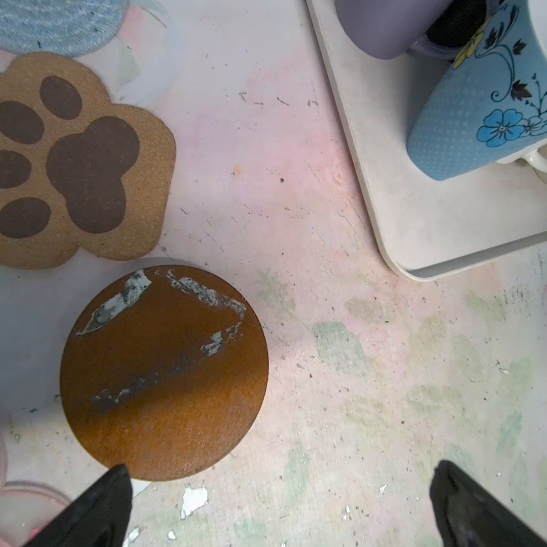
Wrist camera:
need to line the fingers up with the paw coaster at column 50, row 164, which way, left or right?
left
whats the distance gripper tips -> the chipped disc at column 165, row 350
Answer in mm.
approx. 103 mm
Checking: how far is the paw coaster at column 50, row 164 from my camera right now in mm?
approx. 170 mm
Compute the up-down displacement of the paw coaster at column 50, row 164 from the gripper's pointing axis in the tool frame. Answer in mm.
73 mm up
